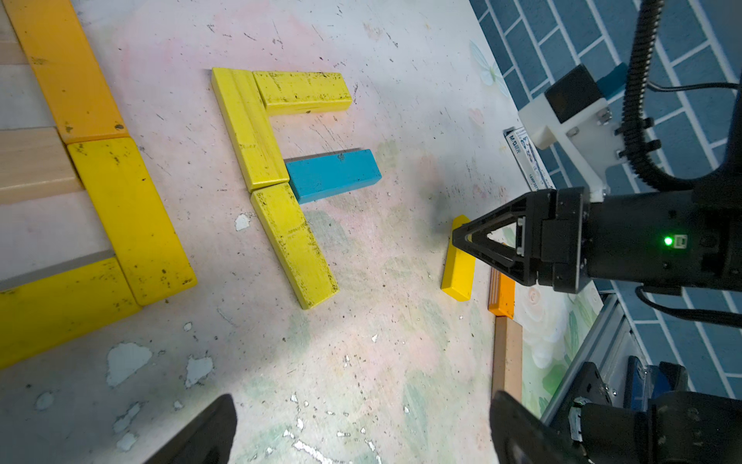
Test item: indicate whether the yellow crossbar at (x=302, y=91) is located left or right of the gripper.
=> left
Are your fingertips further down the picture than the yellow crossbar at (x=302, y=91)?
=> yes
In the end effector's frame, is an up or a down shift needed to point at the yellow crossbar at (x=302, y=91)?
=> up
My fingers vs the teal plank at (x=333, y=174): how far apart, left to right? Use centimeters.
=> left by 2.5 centimeters
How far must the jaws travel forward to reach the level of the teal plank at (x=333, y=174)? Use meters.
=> ~0.163 meters
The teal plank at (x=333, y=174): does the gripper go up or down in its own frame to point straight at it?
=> up
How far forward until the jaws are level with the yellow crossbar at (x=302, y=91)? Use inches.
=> ~7.8 inches
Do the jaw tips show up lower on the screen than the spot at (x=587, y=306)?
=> yes
